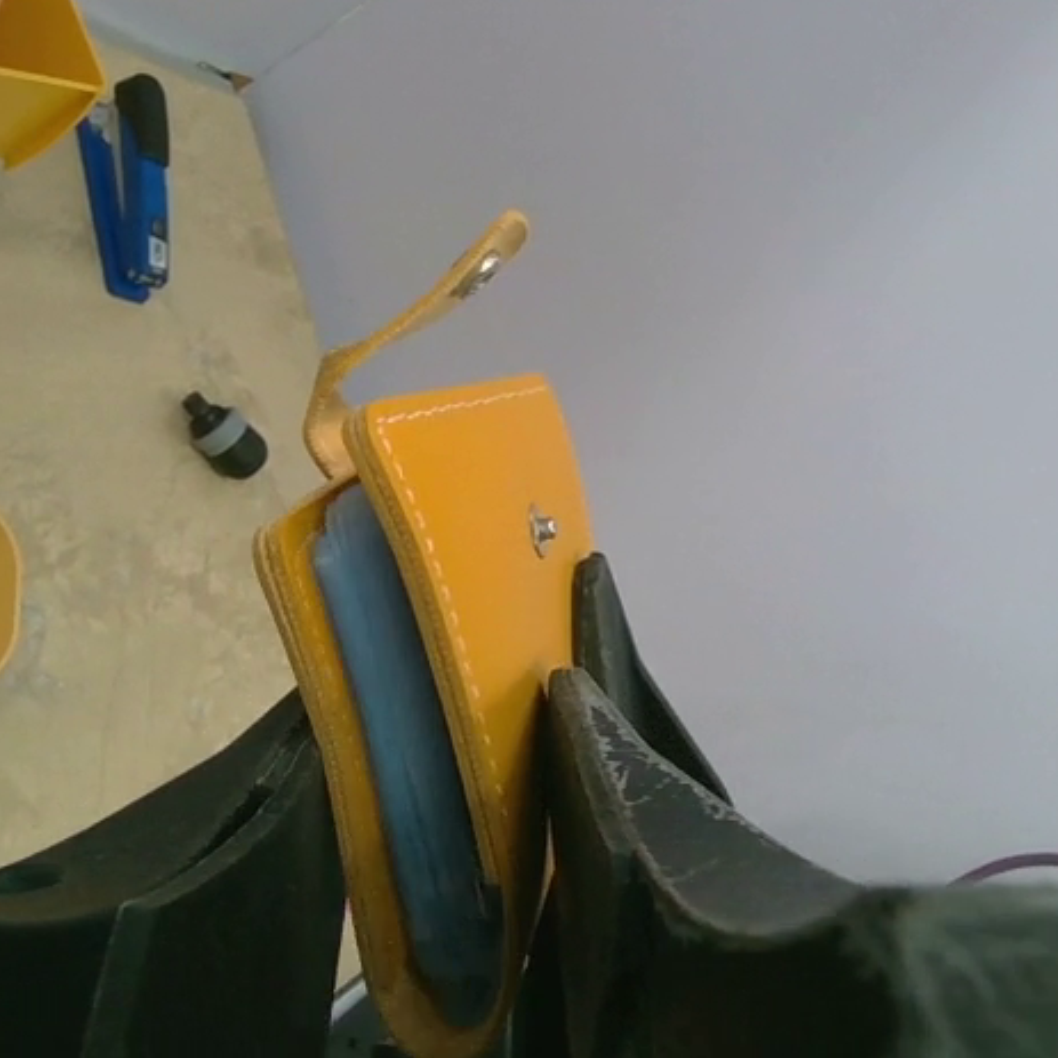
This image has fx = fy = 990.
Q: For this image, determine the depth of the blue stapler.
a) 210.4 centimetres
b) 377.2 centimetres
c) 65.5 centimetres
d) 117.3 centimetres
A: c
Q: Check the length of the blue stapler.
a) 8.9 centimetres
b) 14.9 centimetres
A: b
